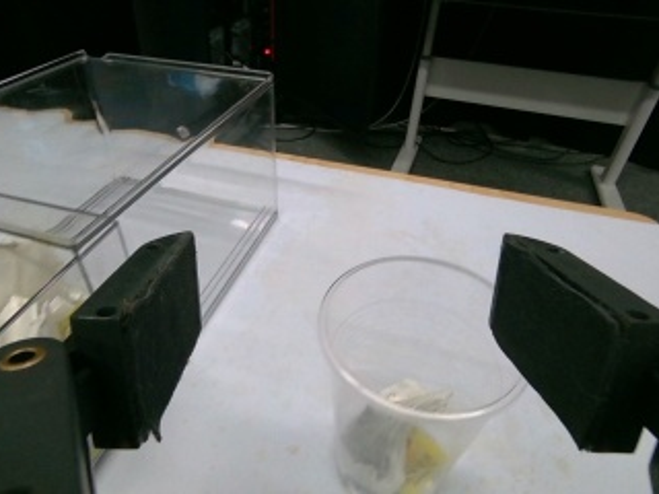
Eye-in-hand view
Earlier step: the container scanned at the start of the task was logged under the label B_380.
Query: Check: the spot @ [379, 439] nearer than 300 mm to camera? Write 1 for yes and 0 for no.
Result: 1
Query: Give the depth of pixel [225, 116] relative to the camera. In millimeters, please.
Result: 236 mm
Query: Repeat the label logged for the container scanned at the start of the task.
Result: B_380
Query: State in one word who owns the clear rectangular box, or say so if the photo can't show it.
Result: Unknown
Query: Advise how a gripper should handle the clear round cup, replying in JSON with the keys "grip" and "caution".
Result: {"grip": "close gently around the sides and keep it upright", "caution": "too much force could crush the thin wall"}
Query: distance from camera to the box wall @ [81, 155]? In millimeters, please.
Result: 336 mm
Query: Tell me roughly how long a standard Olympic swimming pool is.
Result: About 50 metres
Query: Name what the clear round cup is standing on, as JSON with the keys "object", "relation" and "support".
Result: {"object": "clear round cup", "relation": "on", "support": "white tabletop"}
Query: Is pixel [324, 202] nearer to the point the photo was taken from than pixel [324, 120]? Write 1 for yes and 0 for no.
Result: 1
